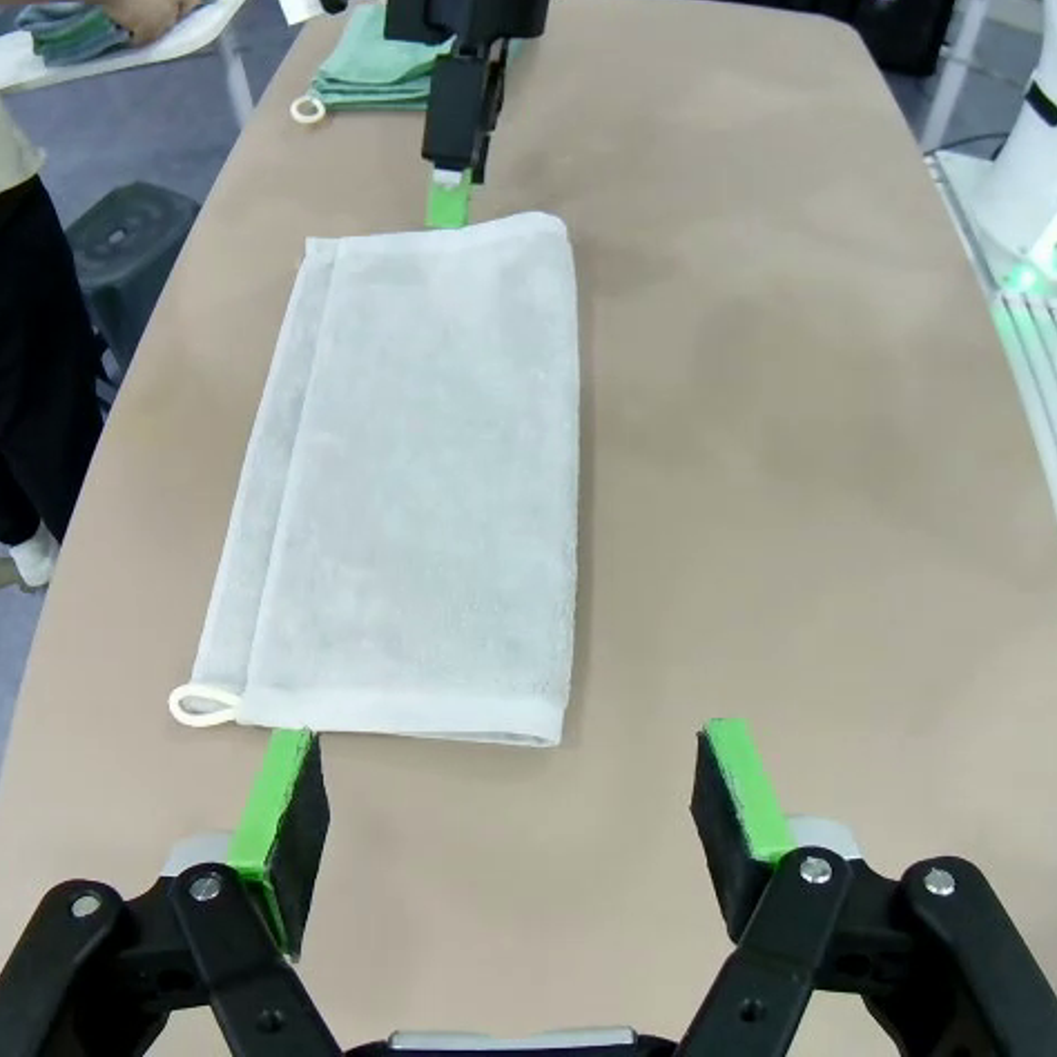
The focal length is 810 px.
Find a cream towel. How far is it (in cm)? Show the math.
Pixel: (413, 498)
Opposite edges: (243, 461), (579, 482)
Size in the image = √((579 - 243)² + (482 - 461)²) = 337 px
Physical size ≈ 19.1 cm
Distance from the camera = focal length · physical size / size in the image = 810 · 19.1 / 337 = 45.9 cm
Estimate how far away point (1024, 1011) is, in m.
0.064
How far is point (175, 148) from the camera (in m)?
2.010
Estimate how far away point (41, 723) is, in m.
0.374
